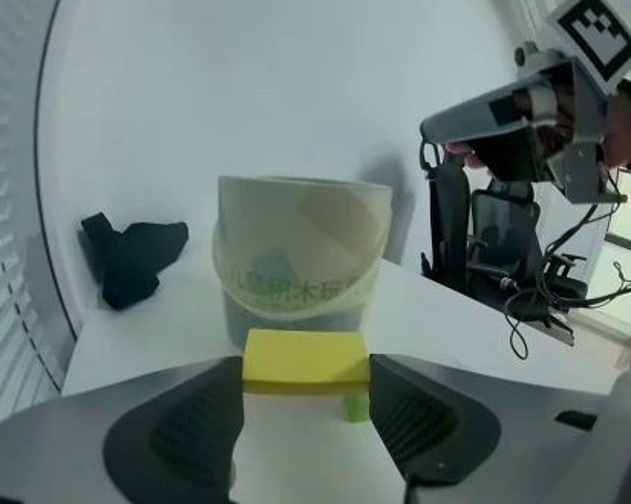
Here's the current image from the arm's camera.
Distance from camera: which is greater, pixel (454, 192) or pixel (228, 230)?
A) pixel (228, 230)
B) pixel (454, 192)
B) pixel (454, 192)
What's the depth to pixel (107, 175)?
A) 69 cm
B) 39 cm
B) 39 cm
Which is nearer to us in this shot, pixel (310, 233) or pixel (210, 278)?
A) pixel (210, 278)
B) pixel (310, 233)
B) pixel (310, 233)
Verify: pixel (259, 342) has smaller depth from the camera than pixel (207, 85).
A) Yes
B) No
A) Yes
what's the real distance pixel (259, 342) to pixel (228, 230)
A) 11 cm
B) 4 cm
C) 19 cm
D) 7 cm
A) 11 cm
